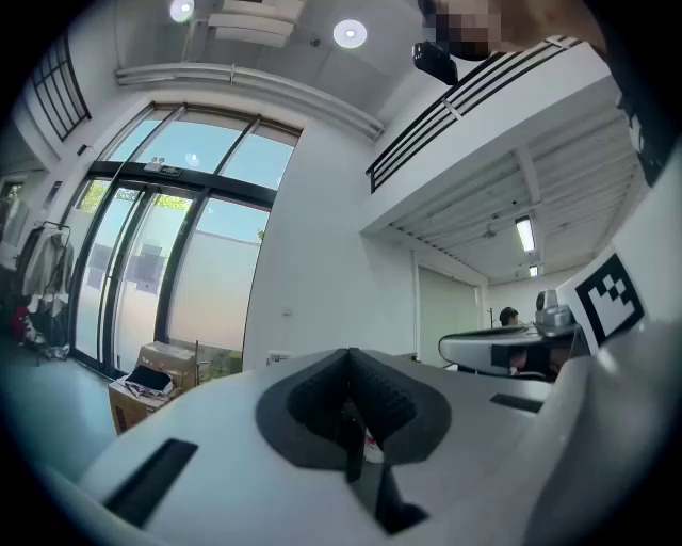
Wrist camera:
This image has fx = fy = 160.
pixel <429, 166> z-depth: 124 centimeters
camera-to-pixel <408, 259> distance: 261 centimeters
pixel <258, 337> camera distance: 132 centimeters
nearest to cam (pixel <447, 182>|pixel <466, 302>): Pixel <447, 182>
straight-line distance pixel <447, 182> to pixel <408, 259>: 154 centimeters
